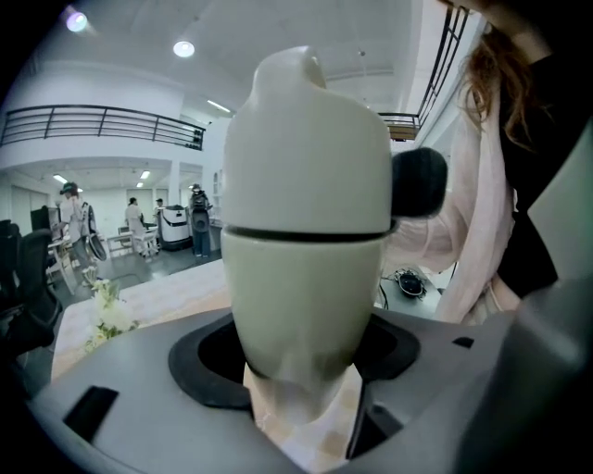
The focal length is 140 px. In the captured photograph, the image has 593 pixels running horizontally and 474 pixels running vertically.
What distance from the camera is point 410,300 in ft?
4.628

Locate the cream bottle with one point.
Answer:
(295, 287)

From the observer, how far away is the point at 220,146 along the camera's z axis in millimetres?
2976

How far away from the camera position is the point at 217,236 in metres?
2.909

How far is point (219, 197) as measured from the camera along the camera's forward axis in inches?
115.52

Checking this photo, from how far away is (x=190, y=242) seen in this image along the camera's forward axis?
2969mm
